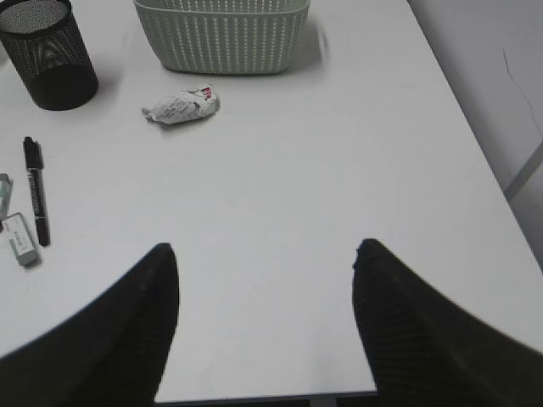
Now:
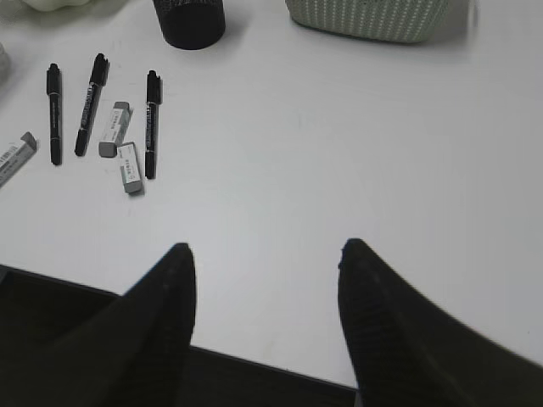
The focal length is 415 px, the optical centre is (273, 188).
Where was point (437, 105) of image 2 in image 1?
[309, 122]
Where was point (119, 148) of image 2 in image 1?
[4, 222]
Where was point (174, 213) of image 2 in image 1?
[78, 274]
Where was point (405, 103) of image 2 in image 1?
[283, 125]
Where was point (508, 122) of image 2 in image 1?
[369, 125]
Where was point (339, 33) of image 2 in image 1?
[211, 73]
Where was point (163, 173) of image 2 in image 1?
[58, 237]
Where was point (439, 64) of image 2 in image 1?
[304, 87]
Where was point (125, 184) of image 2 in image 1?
[18, 257]
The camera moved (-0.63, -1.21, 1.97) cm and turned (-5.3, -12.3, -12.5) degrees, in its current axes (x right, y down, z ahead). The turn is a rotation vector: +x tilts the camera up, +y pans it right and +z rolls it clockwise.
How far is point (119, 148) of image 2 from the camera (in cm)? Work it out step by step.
Match in image 1: (4, 222)
Lens distortion: small
Corrected for the turn = (4, 222) rotated by (5.3, 12.3, 12.5) degrees = (119, 138)
Disparity in y = 138 - 148 = -10 px
Pixels from centre = 138 - 188 = -50 px
Depth = (focal length * move down - pixels from centre * move ahead) / disparity = (415 * (-1.21) - (-50) * 1.97) / (-10) = (-502.15 - (-98.5)) / (-10) = -403.65 / (-10) = 40.4 cm
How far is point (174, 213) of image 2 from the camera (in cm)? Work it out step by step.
Match in image 1: (78, 274)
Lens distortion: small
Corrected for the turn = (78, 274) rotated by (5.3, 12.3, 12.5) degrees = (171, 199)
Disparity in y = 199 - 213 = -14 px
Pixels from centre = 199 - 188 = 11 px
Depth = (focal length * move down - pixels from centre * move ahead) / disparity = (415 * (-1.21) - 11 * 1.97) / (-14) = (-502.15 - 21.67) / (-14) = -523.82 / (-14) = 37.4 cm
